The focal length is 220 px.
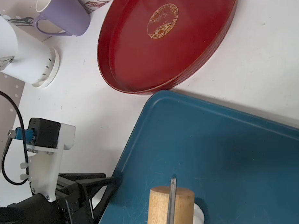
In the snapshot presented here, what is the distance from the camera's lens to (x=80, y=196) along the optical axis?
0.28m

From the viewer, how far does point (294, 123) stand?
239mm

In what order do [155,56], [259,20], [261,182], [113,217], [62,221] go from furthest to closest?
[155,56], [113,217], [259,20], [62,221], [261,182]

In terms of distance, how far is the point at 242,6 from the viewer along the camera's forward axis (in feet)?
1.11

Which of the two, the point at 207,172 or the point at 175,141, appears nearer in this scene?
the point at 207,172

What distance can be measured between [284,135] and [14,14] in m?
0.76

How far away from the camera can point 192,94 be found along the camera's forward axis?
13.26 inches

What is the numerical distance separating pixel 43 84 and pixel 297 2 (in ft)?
1.95

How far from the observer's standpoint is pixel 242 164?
0.25 m

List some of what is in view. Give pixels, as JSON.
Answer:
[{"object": "wooden roller", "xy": [184, 218]}]

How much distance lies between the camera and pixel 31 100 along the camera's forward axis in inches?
26.29

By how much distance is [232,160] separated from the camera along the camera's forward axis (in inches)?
10.24

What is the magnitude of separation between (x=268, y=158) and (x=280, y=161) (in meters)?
0.01

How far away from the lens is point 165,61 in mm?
392

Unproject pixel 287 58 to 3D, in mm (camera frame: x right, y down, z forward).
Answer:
(175, -62, 270)

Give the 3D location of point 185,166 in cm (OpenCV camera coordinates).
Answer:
(5.2, 7.2, 29.5)

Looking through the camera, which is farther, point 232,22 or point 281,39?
point 232,22

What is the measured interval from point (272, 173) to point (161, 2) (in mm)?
366
